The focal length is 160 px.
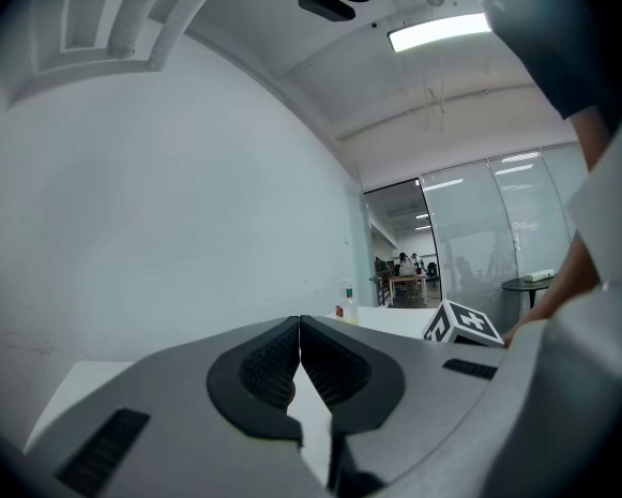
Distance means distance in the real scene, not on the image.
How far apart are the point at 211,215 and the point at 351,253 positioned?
1.41 metres

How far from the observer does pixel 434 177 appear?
183.7cm

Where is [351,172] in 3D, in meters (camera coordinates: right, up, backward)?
(0.661, 1.210, -2.399)

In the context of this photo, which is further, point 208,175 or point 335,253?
point 335,253

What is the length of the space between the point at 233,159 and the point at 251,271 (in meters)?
0.52

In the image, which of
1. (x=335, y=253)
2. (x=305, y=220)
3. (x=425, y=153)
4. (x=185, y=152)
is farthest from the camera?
(x=425, y=153)

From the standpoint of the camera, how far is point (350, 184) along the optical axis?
78.74 inches

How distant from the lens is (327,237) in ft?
4.20

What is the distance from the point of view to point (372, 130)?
2.20 meters

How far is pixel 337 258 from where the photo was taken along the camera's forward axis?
1.40 meters

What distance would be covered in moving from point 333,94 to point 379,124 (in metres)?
0.96

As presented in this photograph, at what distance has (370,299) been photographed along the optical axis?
2120mm

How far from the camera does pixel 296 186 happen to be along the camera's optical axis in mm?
1004

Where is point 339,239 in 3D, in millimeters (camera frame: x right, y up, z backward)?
(267, 88, -1476)

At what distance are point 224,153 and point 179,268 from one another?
50.8 centimetres

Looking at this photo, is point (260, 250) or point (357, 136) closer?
point (260, 250)

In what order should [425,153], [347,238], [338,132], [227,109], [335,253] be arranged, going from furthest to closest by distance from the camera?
[338,132]
[425,153]
[347,238]
[335,253]
[227,109]

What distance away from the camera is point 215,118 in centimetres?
53.1

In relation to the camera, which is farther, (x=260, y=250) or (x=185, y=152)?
(x=260, y=250)

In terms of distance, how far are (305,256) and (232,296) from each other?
0.53m

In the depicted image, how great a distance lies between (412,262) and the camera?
12.405ft

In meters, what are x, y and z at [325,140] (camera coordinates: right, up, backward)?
(0.224, 1.500, -1.978)

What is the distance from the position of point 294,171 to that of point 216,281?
0.83 m
